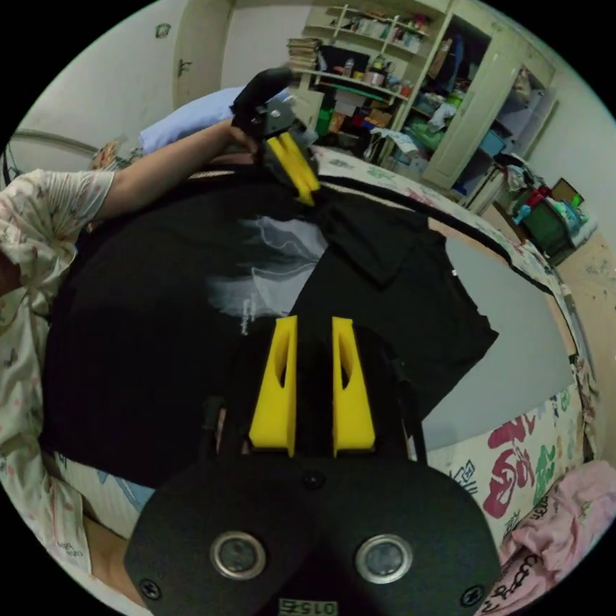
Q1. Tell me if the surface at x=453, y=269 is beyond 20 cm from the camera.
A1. yes

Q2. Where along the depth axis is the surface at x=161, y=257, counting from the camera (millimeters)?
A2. 325

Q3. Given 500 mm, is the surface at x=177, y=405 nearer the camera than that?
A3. yes

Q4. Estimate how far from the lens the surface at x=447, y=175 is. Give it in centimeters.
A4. 237.2

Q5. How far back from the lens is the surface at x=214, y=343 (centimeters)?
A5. 26.1

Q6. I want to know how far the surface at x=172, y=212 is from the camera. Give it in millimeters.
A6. 399

